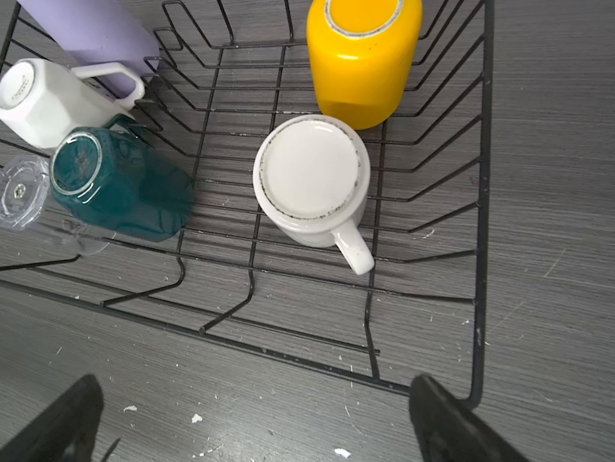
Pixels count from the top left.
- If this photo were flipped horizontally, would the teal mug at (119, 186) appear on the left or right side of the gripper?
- right
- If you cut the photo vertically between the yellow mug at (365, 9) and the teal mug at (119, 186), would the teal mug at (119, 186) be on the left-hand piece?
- yes
